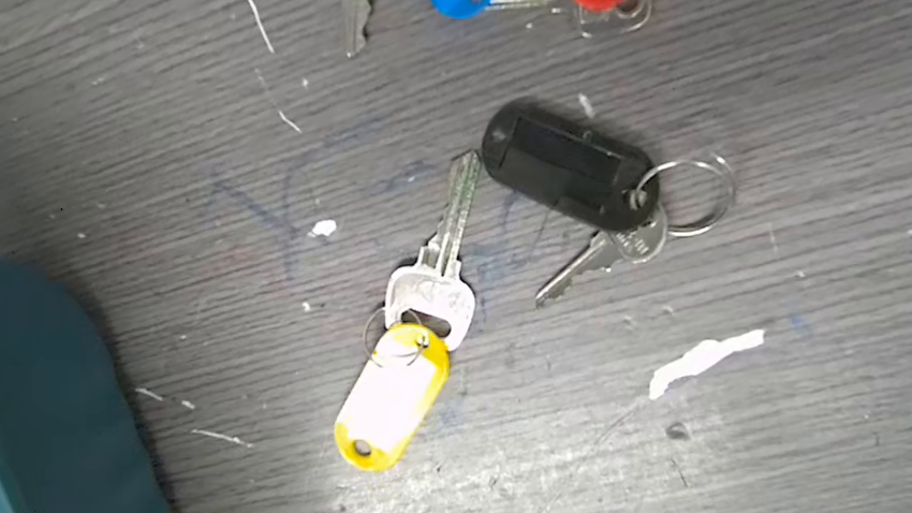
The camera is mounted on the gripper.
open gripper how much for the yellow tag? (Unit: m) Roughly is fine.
0.02
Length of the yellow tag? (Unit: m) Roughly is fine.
0.05
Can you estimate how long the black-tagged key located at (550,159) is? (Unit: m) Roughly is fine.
0.05
